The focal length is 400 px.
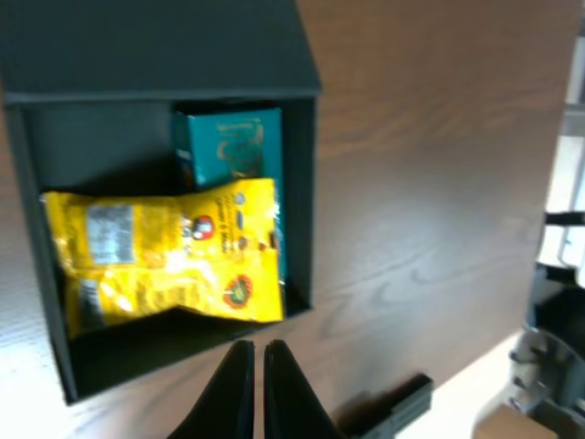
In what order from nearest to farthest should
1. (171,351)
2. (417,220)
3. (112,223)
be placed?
(112,223) → (171,351) → (417,220)

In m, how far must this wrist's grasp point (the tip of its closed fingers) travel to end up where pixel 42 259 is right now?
0.172

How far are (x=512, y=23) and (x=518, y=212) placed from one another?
1.033ft

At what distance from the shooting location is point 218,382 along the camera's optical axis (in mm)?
70

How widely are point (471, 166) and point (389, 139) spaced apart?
0.622 feet

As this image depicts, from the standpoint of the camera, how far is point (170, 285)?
276 millimetres

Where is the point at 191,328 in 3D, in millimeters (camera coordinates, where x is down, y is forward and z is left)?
(87, 310, 81)

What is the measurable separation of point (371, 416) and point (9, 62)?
24.00 inches

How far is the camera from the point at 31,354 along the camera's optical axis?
282mm

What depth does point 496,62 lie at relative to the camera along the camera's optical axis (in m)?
0.569

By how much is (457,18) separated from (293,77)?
32.9 cm

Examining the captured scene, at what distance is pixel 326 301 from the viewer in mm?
474

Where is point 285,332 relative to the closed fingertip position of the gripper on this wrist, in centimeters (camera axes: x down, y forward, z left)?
(9.3, 35.1, -0.1)

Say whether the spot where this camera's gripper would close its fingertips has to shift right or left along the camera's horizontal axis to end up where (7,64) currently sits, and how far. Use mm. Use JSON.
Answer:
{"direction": "left", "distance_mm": 126}

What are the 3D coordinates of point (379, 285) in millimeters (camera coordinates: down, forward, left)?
(87, 532, -113)

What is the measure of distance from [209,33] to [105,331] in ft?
0.752

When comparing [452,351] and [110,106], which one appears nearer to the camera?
[110,106]

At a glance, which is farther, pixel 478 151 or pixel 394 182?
pixel 478 151

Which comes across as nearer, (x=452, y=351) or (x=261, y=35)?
(x=261, y=35)

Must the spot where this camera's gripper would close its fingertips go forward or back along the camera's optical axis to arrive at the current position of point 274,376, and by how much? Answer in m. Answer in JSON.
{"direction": "back", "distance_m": 0.022}

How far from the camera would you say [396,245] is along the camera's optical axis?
1.747 feet

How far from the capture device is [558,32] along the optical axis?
0.654m

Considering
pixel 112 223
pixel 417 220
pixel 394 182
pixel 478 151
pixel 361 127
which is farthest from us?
pixel 478 151

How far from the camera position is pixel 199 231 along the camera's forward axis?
0.885ft

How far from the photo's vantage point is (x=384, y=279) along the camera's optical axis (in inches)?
21.03

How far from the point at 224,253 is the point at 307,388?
22.2 centimetres

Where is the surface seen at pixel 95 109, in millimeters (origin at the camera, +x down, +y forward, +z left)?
(-78, 269, 140)
